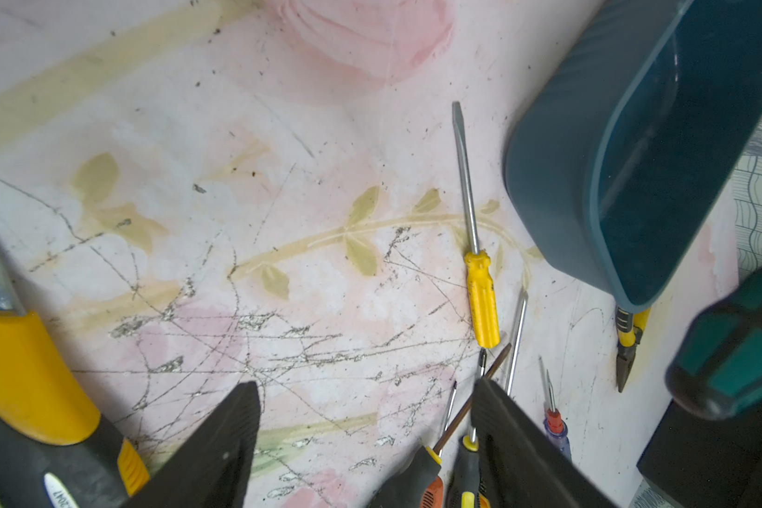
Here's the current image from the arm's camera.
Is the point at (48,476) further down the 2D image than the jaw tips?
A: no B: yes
B
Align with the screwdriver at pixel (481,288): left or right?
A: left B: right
B
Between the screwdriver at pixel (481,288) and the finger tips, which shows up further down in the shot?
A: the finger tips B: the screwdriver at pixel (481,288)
A
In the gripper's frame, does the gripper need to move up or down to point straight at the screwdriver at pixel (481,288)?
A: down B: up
A
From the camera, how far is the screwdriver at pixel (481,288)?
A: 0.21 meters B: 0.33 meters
A
